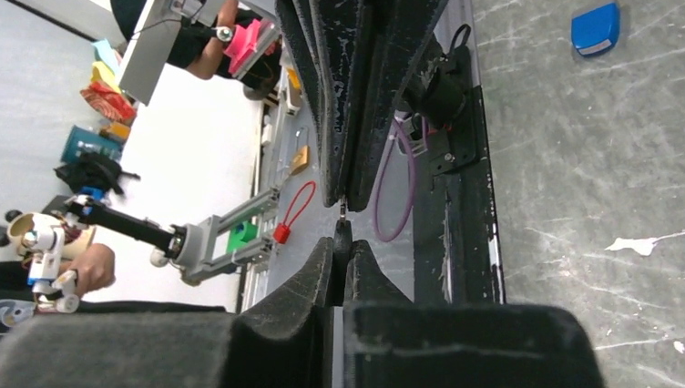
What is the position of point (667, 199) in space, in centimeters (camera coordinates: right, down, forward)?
(27.2, 0.4, 31.4)

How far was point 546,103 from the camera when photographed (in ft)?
1.435

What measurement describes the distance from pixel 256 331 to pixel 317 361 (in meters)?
0.031

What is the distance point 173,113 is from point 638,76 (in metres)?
2.789

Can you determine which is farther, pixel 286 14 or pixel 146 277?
pixel 146 277

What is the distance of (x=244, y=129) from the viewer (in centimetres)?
298.1

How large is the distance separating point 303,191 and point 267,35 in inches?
30.24

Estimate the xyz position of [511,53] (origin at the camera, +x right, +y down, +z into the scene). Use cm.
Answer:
(22.1, -18.4, 50.5)

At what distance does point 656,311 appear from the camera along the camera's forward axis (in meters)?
0.295

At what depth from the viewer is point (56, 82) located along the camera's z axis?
8.846ft

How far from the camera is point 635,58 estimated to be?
0.375 metres

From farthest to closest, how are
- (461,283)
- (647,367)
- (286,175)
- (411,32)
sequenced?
(286,175) → (461,283) → (647,367) → (411,32)

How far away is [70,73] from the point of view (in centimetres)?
276.8

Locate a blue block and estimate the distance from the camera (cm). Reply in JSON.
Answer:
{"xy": [597, 28], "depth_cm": 39.7}

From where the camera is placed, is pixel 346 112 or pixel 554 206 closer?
pixel 346 112

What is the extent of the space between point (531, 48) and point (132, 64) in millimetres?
729

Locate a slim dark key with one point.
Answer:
[342, 231]

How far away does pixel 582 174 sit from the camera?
37.7 centimetres

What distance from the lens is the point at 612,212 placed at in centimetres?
34.5
